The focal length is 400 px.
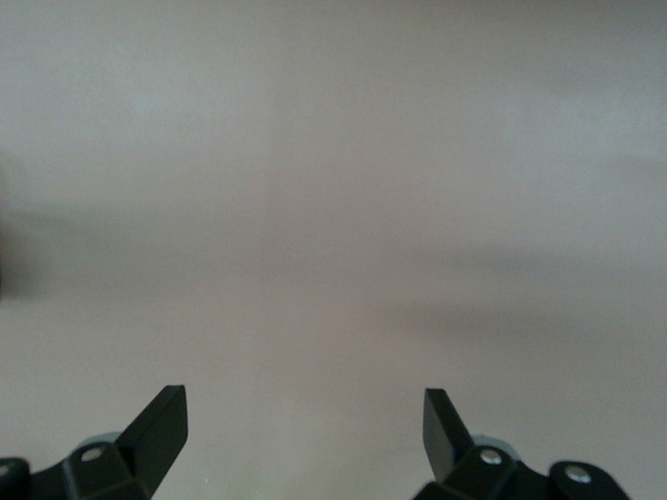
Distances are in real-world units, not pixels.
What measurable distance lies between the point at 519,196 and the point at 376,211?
0.184 metres

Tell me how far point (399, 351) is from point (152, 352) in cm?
35.5

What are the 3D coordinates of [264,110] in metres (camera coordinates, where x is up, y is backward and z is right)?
(0.174, -0.498, -0.089)

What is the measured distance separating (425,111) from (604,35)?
0.733 feet

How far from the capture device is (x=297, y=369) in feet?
1.904

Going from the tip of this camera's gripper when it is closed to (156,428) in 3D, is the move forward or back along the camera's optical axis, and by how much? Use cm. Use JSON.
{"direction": "back", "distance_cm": 4.2}

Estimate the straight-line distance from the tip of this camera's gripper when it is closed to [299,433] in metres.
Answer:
0.494

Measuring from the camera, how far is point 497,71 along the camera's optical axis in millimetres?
482

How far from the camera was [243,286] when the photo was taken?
1.813 feet

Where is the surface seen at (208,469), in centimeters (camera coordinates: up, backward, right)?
(-34.0, -62.5, -19.8)

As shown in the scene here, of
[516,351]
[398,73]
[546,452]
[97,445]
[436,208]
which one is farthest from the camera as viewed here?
[546,452]

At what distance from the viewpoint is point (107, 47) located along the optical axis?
1.591 feet

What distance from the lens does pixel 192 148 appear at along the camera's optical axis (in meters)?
0.511

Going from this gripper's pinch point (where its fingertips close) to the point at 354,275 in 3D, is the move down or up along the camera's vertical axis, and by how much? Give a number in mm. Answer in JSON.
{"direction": "up", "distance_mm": 28}

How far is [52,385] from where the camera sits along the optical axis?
59.5cm

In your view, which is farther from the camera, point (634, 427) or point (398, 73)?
point (634, 427)

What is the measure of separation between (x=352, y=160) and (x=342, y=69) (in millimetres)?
110

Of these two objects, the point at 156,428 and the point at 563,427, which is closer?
the point at 156,428

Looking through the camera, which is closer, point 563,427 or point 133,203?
point 133,203

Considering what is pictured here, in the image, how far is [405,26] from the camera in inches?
18.63

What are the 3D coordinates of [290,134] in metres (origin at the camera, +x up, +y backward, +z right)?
(0.146, -0.505, -0.057)

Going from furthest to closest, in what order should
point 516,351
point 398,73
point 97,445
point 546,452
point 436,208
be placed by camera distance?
point 546,452 > point 516,351 > point 436,208 > point 398,73 > point 97,445

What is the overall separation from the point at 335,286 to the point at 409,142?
0.212 meters

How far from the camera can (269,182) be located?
1.703 feet

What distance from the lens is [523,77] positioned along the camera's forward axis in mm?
483

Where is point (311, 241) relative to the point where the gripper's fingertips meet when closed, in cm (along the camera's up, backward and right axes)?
(7.4, -37.2, -2.2)

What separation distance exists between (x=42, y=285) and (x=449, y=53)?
0.622 meters
